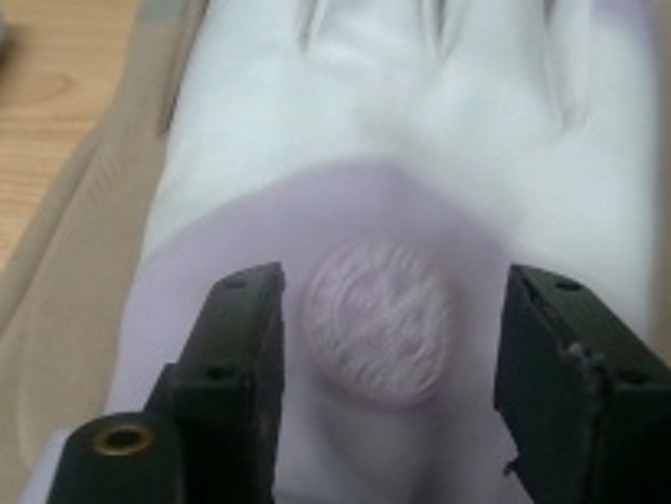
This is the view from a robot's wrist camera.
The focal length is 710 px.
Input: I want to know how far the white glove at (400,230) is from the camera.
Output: 12.1 centimeters
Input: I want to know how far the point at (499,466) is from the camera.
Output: 9.6 centimeters
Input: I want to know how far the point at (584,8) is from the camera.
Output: 16.5 centimeters
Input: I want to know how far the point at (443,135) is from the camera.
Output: 13.7 centimeters
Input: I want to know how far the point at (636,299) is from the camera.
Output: 11.6 centimeters
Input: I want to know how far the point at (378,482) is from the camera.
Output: 9.4 centimeters
